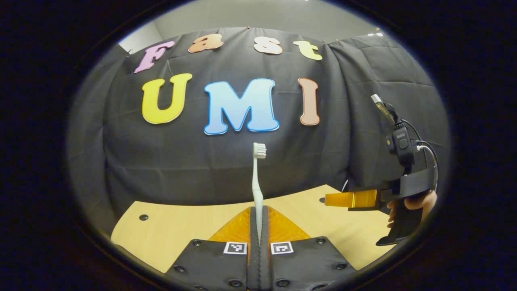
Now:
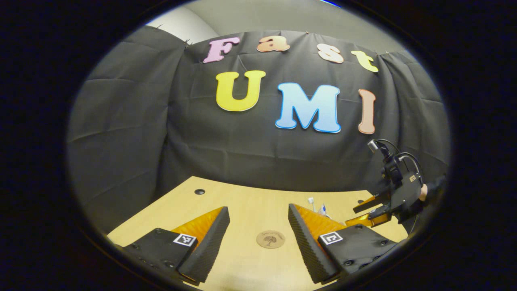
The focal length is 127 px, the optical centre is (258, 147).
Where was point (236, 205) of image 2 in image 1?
[181, 227]
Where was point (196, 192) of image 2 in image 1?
[141, 219]
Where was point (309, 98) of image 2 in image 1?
[239, 96]
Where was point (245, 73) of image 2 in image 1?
[171, 79]
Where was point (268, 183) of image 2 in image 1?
[212, 198]
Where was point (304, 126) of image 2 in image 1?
[237, 128]
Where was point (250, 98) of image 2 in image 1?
[175, 105]
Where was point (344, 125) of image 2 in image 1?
[283, 120]
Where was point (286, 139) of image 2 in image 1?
[219, 146]
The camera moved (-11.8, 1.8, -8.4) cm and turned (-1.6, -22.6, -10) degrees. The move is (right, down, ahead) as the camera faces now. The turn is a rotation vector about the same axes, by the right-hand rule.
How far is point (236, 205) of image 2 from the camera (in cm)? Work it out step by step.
In image 1: (181, 227)
Lens distortion: too large to triangulate
Estimated depth: about 56.1 cm
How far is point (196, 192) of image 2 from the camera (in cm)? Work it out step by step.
In image 1: (141, 219)
Lens distortion: too large to triangulate
Estimated depth: about 61.0 cm
